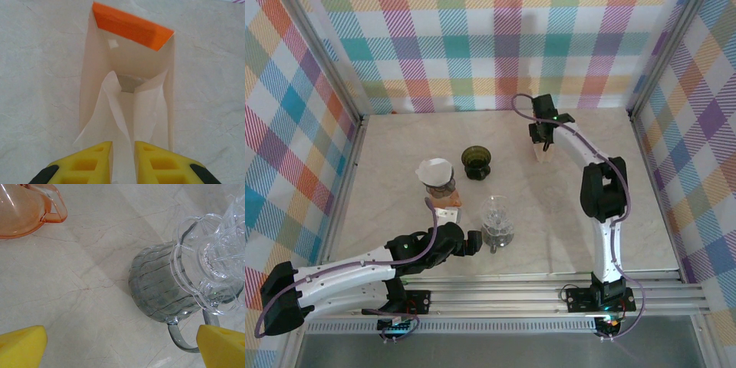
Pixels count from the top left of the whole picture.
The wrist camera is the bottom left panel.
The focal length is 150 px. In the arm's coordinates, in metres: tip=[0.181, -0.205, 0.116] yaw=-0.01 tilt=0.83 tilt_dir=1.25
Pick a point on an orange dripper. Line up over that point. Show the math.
Orange dripper: at (22, 210)
Going straight down, the gripper lands at: (94, 330)
Error right in the image ≈ -0.094 m
Error up in the image ≈ 0.131 m
Image right, in the arm's axes = (cos(yaw), sin(yaw)) = (cos(-0.01), sin(-0.01)) = (1.000, -0.010)
Image up, in the arm's axes = (-sin(yaw), cos(yaw)) = (0.010, 1.000)
Move = error right * image right + error up * image up = -0.094 * (1.000, -0.010) + 0.131 * (0.010, 1.000) = (-0.093, 0.132) m
Target = tip + move = (0.181, -0.205) + (-0.093, 0.132) = (0.088, -0.073) m
Distance to move = sqrt((-0.093)^2 + 0.132^2) = 0.161 m
Lined up to begin with (within 0.02 m)? 0.161 >= 0.02, so no
